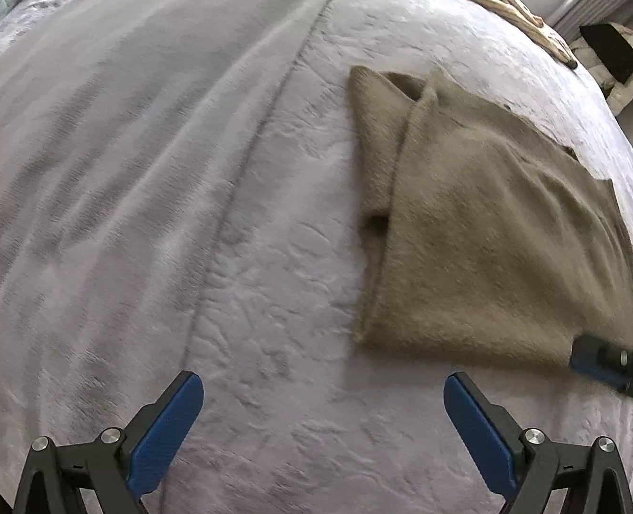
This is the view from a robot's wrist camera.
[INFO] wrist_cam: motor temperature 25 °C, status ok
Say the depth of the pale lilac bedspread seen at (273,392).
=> 13.4 cm
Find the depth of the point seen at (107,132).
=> 15.0 cm
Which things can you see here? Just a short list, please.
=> Folded brown fabric, pale grey cover, gripper jaws
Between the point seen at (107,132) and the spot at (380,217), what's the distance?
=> 19.5 cm
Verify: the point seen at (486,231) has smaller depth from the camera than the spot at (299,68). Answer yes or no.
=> Yes
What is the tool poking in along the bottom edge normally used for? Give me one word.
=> Gripping
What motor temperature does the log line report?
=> 25 °C
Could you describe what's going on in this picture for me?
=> A folded olive-brown piece of fabric lies on a pale grey-lilac textured cover, with a smoother grey stretch of fabric to the left. Black gripper jaws with blue pads reach in from the bottom, and another dark tip pokes in at the right. More fabric is partly visible in the top right corner.
